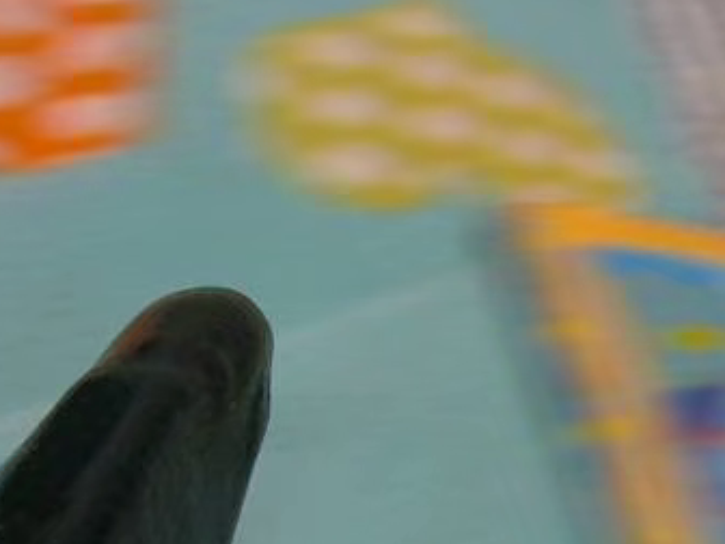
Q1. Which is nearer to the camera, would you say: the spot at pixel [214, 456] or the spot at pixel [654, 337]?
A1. spot at pixel [214, 456]

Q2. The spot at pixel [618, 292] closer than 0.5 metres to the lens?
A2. yes

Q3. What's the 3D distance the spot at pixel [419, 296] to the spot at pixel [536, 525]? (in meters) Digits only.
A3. 0.068

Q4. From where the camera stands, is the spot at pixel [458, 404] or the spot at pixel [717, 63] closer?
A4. spot at pixel [458, 404]

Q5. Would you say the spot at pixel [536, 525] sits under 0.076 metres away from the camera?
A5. no

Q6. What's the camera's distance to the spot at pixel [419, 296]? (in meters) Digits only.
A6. 0.226

